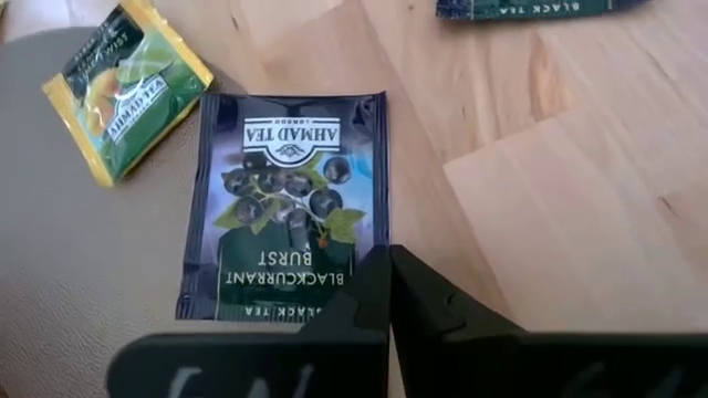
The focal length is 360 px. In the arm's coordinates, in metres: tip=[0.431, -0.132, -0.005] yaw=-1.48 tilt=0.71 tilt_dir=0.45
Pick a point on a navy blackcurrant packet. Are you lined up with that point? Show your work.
Navy blackcurrant packet: at (289, 220)
Where the gripper would land if lowered vertically: (390, 264)
Error right in the picture: about -0.026 m
Error up in the picture: about 0.012 m
Picture right, in the arm's axes = (cos(yaw), sin(yaw)) = (cos(-1.48), sin(-1.48)) = (0.091, -0.996)
Picture up, in the arm's axes = (-sin(yaw), cos(yaw)) = (0.996, 0.091)
Move = error right * picture right + error up * picture up = -0.026 * (0.091, -0.996) + 0.012 * (0.996, 0.091) = (0.010, 0.027) m
Target = tip + move = (0.431, -0.132) + (0.010, 0.027) = (0.441, -0.105) m
Distance to move = sqrt(0.010^2 + 0.027^2) = 0.029 m
Lined up (within 0.02 m)? 0.029 >= 0.02, so no
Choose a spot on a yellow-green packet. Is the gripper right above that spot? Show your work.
Yellow-green packet: at (131, 83)
Where the gripper would land if lowered vertically: (390, 264)
Error right in the picture: about -0.100 m
Error up in the picture: about 0.074 m
Picture right, in the arm's axes = (cos(yaw), sin(yaw)) = (cos(-1.48), sin(-1.48)) = (0.091, -0.996)
Picture up, in the arm's axes = (-sin(yaw), cos(yaw)) = (0.996, 0.091)
Move = error right * picture right + error up * picture up = -0.100 * (0.091, -0.996) + 0.074 * (0.996, 0.091) = (0.065, 0.106) m
Target = tip + move = (0.431, -0.132) + (0.065, 0.106) = (0.496, -0.026) m
Distance to move = sqrt(0.065^2 + 0.106^2) = 0.124 m
Lined up (within 0.02 m)? 0.124 >= 0.02, so no
